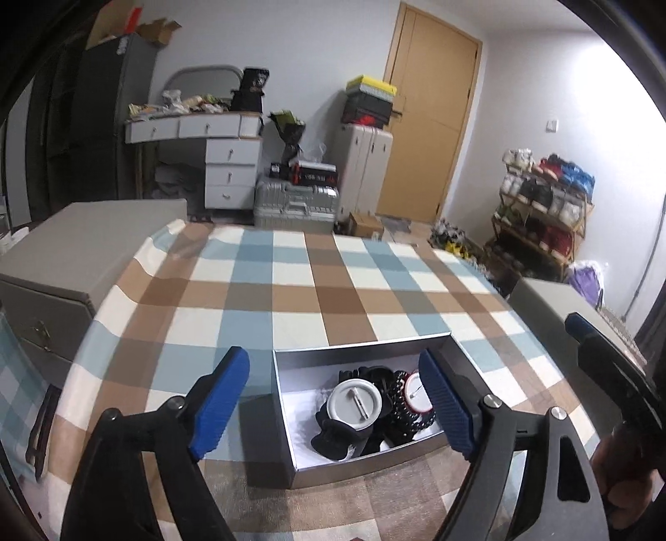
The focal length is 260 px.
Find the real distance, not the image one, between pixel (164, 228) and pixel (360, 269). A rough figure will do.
37 cm.
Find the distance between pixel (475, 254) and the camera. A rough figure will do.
180 cm.
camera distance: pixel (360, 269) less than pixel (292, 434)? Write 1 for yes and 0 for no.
0
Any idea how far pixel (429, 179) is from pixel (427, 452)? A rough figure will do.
243 cm.
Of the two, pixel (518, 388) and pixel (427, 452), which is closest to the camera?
Pixel (427, 452).
